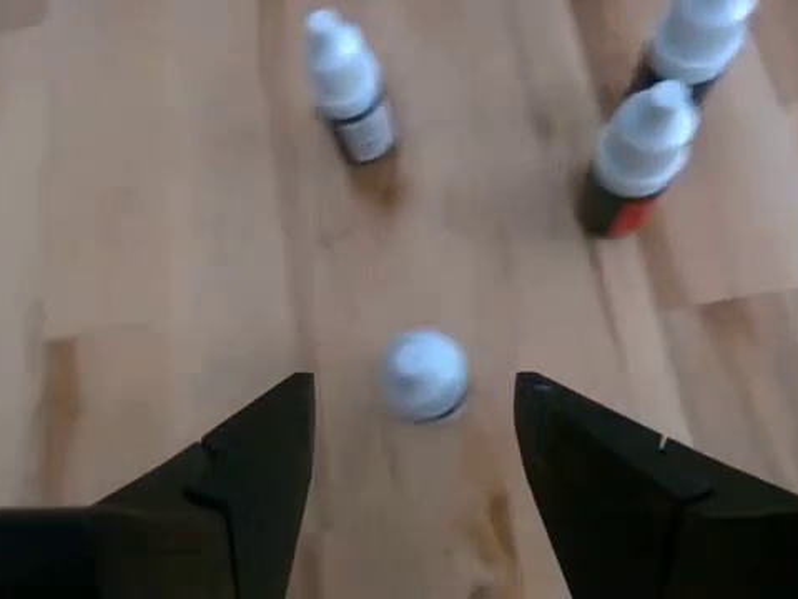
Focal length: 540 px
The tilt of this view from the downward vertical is 17°.
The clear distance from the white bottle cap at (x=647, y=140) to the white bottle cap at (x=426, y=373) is 2.0 inches.
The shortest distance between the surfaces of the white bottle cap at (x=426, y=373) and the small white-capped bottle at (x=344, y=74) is 2.5 inches.
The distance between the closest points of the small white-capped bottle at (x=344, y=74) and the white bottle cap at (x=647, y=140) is 2.1 inches.
